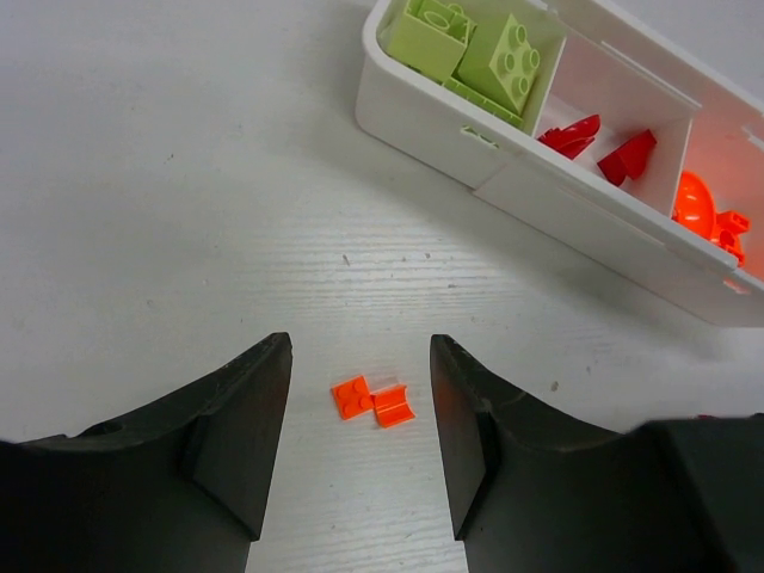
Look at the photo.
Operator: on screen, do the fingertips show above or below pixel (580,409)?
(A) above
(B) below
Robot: (A)
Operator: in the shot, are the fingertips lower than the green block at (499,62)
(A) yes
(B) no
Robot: (A)
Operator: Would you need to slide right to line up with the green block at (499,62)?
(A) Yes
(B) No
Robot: (A)
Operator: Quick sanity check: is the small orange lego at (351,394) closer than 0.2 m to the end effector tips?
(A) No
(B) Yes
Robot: (B)
